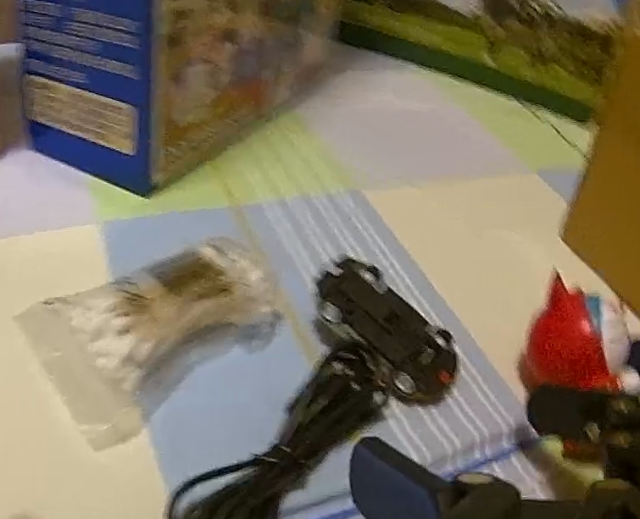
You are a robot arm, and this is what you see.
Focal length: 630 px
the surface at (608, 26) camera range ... 460 millimetres
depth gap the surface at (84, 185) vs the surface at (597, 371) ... 89 millimetres
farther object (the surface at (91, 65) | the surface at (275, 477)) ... the surface at (91, 65)
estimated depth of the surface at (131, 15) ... 260 millimetres
